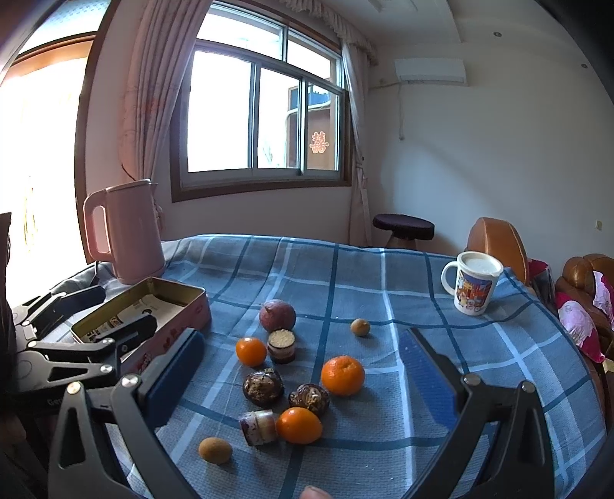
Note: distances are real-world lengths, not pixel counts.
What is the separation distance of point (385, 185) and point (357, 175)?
1.226 ft

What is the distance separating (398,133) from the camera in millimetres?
2150

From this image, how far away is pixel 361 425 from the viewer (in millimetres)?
185

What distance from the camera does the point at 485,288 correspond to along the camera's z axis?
314 mm

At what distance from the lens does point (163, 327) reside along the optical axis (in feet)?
0.818

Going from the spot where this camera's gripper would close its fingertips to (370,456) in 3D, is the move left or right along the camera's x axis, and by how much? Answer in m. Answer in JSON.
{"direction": "right", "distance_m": 0.062}

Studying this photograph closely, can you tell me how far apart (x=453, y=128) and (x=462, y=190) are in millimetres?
660

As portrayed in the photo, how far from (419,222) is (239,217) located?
5.372 ft

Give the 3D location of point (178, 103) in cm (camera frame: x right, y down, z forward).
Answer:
(-66.2, -86.8, 93.5)

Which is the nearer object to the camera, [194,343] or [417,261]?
[194,343]

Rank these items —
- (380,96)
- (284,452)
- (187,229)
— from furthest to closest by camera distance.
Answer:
(380,96) → (187,229) → (284,452)

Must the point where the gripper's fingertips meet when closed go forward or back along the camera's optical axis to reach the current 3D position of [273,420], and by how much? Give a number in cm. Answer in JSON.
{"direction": "forward", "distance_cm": 3.7}

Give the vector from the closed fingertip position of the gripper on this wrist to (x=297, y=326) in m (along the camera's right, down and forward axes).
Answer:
(-0.005, 0.059, 0.214)

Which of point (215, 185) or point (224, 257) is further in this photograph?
point (215, 185)

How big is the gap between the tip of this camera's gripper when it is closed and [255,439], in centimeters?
12.2

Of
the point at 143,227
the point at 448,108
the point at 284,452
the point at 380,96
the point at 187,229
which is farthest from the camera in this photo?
the point at 380,96

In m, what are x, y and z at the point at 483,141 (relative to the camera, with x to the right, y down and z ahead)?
(1.819, -1.197, 1.555)

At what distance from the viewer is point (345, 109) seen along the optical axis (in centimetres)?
207.7

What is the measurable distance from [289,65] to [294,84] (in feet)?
0.702

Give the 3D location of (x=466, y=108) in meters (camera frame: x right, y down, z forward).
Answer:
(1.688, -1.557, 1.532)

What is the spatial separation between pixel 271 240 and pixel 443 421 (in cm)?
51.2

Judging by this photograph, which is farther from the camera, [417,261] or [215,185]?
[215,185]

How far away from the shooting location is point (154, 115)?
2.589 ft

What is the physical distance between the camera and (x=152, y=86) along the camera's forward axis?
71.6 cm

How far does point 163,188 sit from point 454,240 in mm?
2603

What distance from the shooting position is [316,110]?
1934mm

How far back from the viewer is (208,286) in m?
0.454
